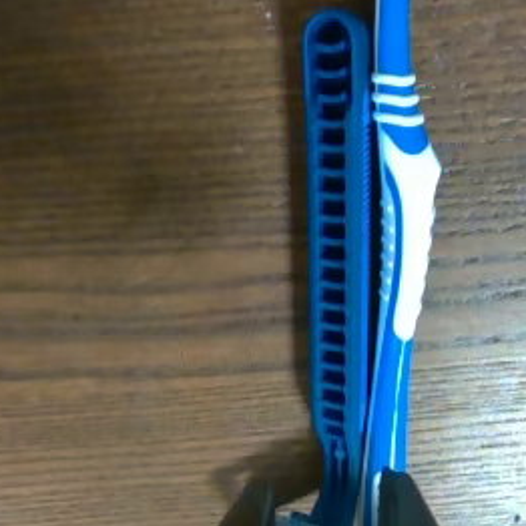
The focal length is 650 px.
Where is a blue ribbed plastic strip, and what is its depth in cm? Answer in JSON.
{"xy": [336, 35], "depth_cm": 11.9}
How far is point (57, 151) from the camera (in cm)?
13.0
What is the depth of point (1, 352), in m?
0.14
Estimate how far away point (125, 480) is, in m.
0.15
